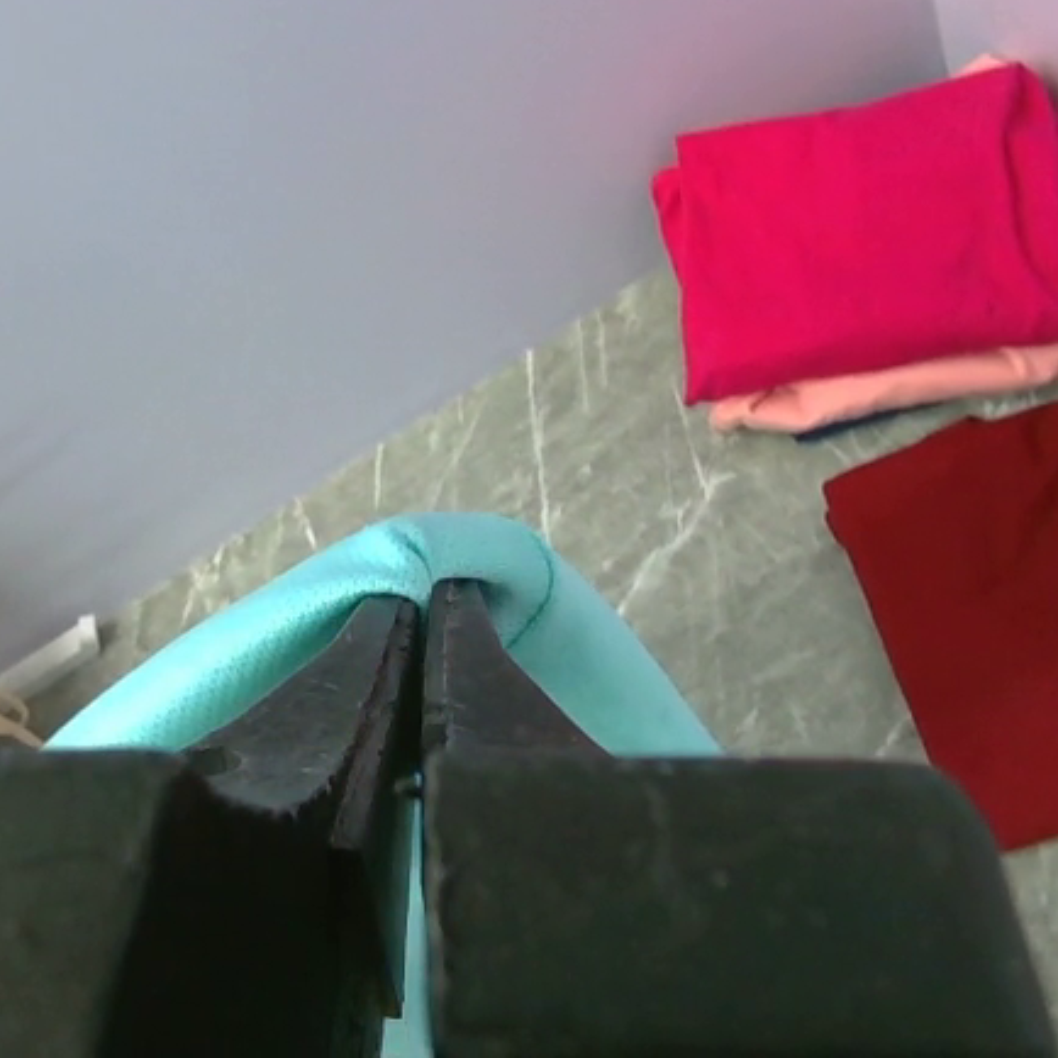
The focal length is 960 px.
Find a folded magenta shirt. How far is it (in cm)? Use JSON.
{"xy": [871, 218], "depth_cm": 56.1}
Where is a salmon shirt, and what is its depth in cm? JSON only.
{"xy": [883, 393], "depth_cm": 56.8}
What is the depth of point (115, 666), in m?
0.858
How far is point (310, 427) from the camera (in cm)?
78.8
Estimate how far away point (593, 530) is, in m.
0.671
